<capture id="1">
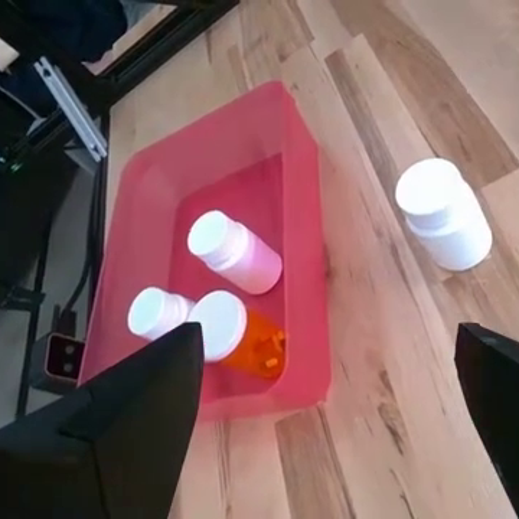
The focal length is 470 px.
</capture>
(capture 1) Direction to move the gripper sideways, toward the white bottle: right.
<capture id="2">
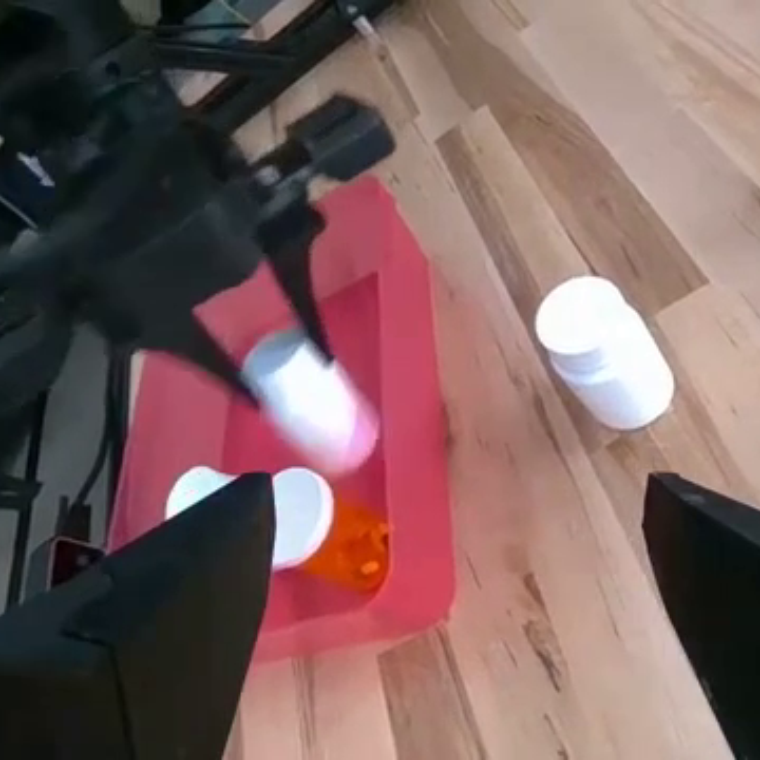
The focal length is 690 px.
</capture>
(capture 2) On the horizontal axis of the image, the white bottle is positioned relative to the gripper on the right.
